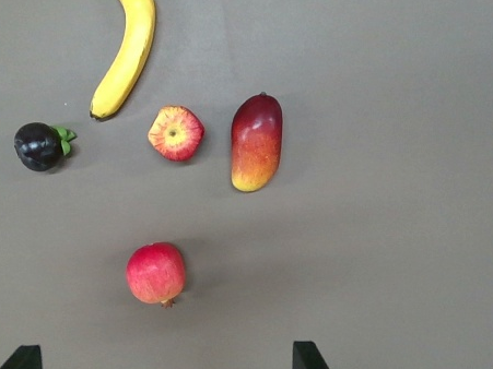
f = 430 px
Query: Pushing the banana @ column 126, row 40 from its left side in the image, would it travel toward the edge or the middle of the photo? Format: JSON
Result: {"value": "the middle"}
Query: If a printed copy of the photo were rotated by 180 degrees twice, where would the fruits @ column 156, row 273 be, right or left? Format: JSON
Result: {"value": "left"}
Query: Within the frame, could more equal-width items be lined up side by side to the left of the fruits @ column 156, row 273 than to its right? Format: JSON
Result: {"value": "no"}
